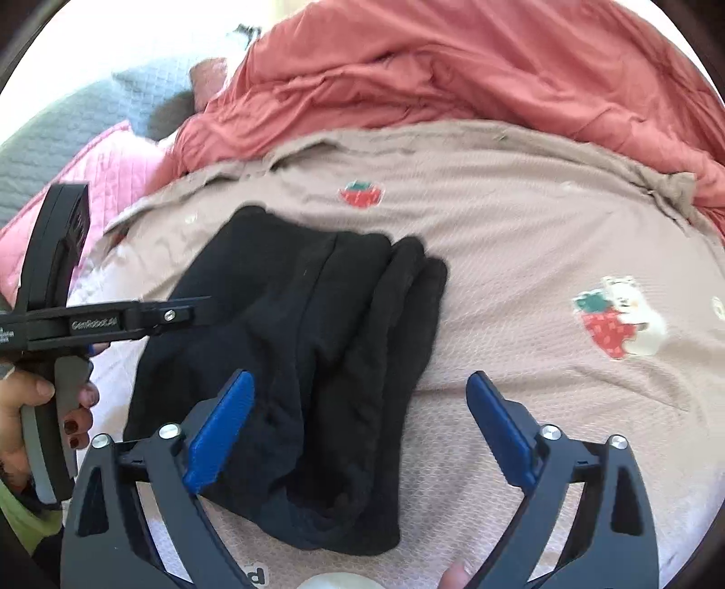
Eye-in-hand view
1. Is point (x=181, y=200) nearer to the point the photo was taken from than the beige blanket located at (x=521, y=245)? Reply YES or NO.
NO
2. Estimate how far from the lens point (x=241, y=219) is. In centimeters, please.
23.2 centimeters
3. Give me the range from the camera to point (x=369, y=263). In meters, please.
0.177 meters
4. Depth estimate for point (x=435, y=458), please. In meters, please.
0.140 meters
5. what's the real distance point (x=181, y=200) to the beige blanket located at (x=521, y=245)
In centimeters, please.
58.2 centimeters
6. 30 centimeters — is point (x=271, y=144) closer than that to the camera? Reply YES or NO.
NO
